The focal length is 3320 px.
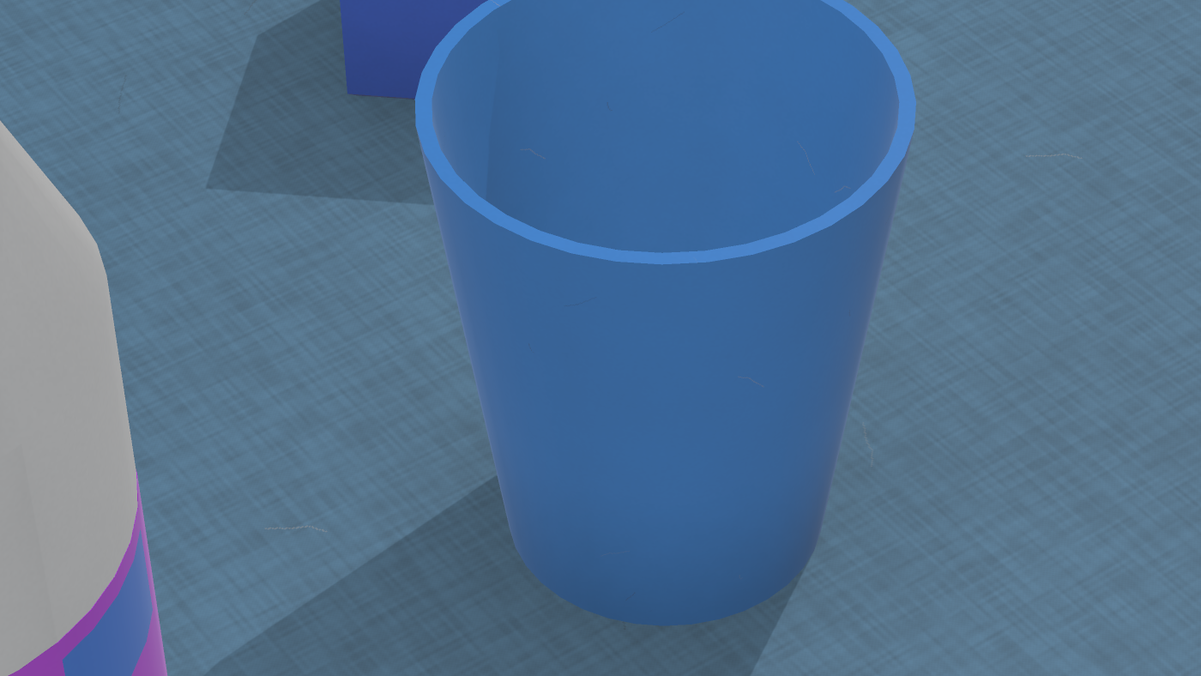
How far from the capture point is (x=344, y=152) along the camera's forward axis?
74.6cm

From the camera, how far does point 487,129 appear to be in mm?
622

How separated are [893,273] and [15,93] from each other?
20.8cm

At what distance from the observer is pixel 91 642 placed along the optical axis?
0.440 metres

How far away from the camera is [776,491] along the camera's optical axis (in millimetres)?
616

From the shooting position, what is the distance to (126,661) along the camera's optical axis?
45.2 cm

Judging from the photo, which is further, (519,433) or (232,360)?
(232,360)

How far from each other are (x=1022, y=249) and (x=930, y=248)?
20 mm

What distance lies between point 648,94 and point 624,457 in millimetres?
79

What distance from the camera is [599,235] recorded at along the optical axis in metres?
0.653

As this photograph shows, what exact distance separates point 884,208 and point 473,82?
84 millimetres

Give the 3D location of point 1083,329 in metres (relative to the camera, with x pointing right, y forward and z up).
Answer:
(0.102, 0.699, 0.002)

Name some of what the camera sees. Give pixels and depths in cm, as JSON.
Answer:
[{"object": "cup", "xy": [668, 359], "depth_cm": 57.7}]

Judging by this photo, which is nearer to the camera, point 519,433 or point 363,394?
point 519,433

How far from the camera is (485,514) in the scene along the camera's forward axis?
0.660m

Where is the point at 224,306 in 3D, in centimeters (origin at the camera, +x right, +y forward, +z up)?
(-8.0, 70.8, 0.7)

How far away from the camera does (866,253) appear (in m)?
0.584

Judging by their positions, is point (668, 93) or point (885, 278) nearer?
point (668, 93)
